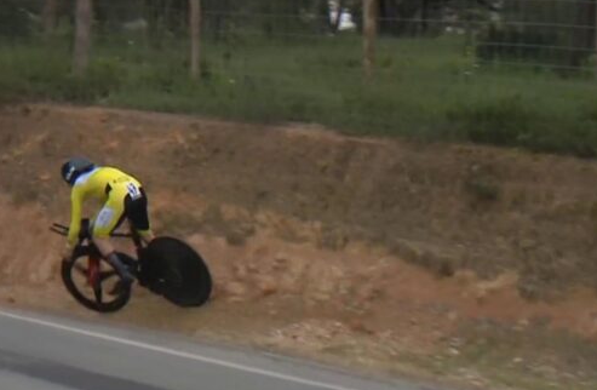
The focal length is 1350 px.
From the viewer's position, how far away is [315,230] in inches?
523

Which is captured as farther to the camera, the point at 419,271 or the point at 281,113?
the point at 281,113

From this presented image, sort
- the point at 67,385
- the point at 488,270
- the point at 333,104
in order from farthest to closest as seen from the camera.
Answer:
the point at 333,104
the point at 488,270
the point at 67,385

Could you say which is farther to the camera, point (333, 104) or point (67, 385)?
point (333, 104)

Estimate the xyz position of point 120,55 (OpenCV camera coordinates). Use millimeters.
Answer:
(-2403, -1888, 18066)

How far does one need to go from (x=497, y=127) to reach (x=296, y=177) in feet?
7.19

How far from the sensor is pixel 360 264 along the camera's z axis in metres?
12.7

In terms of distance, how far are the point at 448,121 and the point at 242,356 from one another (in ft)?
12.7

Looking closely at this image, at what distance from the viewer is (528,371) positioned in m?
10.7

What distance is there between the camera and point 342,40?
15.4m

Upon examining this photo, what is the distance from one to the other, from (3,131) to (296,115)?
432 cm

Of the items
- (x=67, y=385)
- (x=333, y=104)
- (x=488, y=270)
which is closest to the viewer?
(x=67, y=385)

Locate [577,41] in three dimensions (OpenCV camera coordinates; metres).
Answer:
(2.81, -1.55, 13.61)

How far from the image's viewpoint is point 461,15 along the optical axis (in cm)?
1436

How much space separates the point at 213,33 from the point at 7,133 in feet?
9.67

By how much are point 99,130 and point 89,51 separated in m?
2.31

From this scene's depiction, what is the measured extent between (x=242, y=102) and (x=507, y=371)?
228 inches

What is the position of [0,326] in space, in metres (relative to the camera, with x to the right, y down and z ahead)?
(-2.65, 1.17, 11.93)

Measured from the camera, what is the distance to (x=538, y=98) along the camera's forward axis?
13359 mm

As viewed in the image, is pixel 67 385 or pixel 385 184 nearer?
pixel 67 385

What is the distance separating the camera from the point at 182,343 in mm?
11575

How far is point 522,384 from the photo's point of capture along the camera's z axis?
1031cm

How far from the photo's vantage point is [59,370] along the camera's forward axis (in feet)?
32.8
